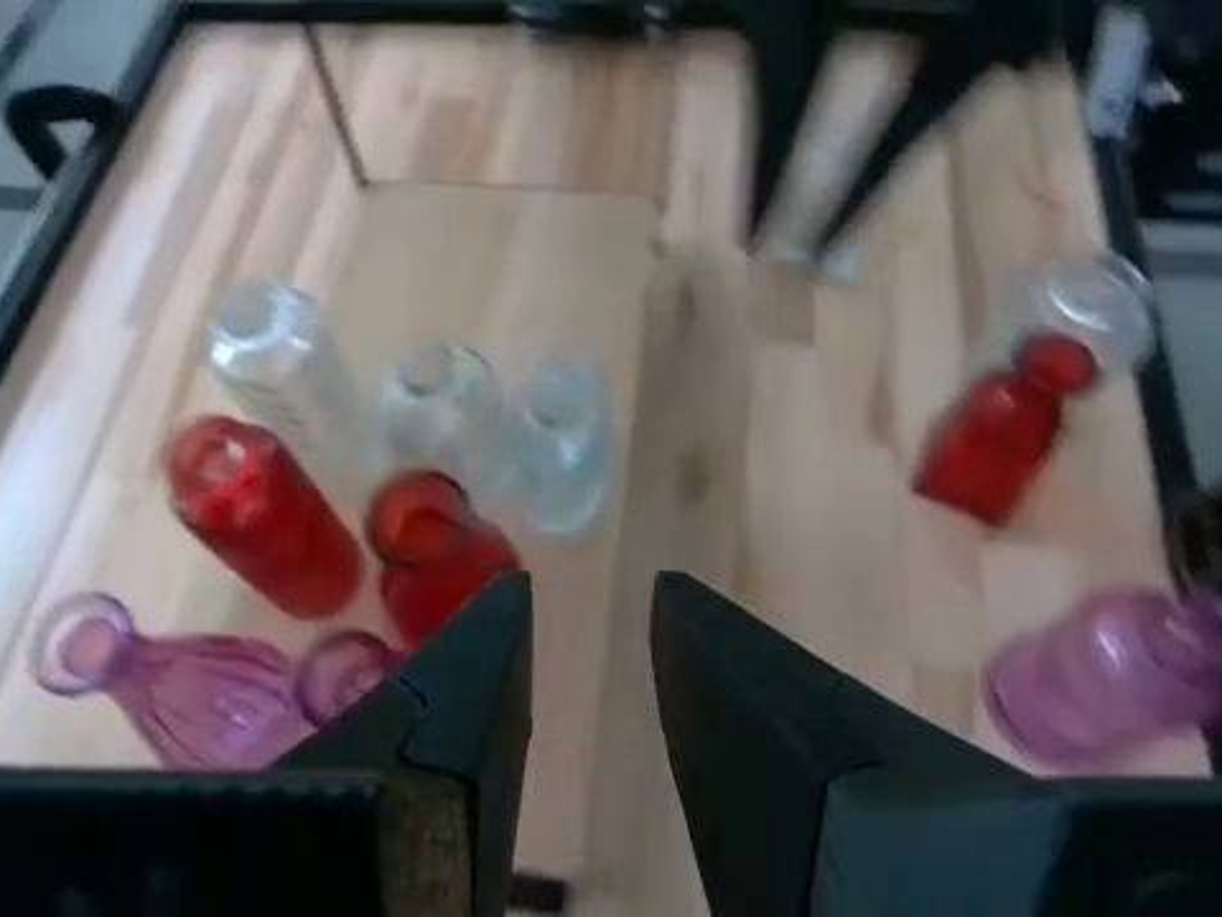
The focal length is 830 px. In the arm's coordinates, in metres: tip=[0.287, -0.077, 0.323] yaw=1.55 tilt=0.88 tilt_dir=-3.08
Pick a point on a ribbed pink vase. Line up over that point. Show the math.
Ribbed pink vase: pixel (1129, 673)
Where the gripper would land: (619, 853)
Gap right in the picture ~ 0.201 m
Gap up in the picture ~ 0.052 m
Picture right, in the arm's axes = (cos(yaw), sin(yaw)) = (cos(1.55), sin(1.55)) = (0.021, 1.000)
Picture up, in the arm's axes = (-sin(yaw), cos(yaw)) = (-1.000, 0.021)
Move = gap right * picture right + gap up * picture up = 0.201 * (0.021, 1.000) + 0.052 * (-1.000, 0.021) = (-0.048, 0.202) m
New position = tip + move = (0.287, -0.077) + (-0.048, 0.202) = (0.239, 0.125) m
Distance to move = sqrt((-0.048)**2 + 0.202**2) = 0.208 m
Lined up already (within 0.02 m)? 0.208 >= 0.02, so no
